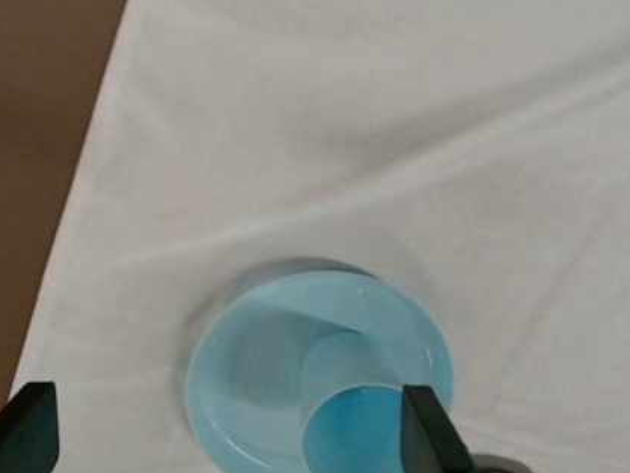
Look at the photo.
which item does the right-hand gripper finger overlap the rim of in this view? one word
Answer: Cup
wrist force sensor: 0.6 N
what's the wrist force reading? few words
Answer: 0.6 N
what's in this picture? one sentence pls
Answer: A light blue cup sits on a light blue plate on a white cloth, with dark gripper fingers at the bottom and left edges.
Camera distance of the point at (x=321, y=265) in cm? A rough figure will do. Return JSON.
Answer: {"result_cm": 40}
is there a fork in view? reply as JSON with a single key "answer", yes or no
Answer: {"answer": "no"}
So how far is the point at (x=226, y=115) from the cup located at (x=356, y=419) in cm? A rough figure will do. Return JSON.
Answer: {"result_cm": 22}
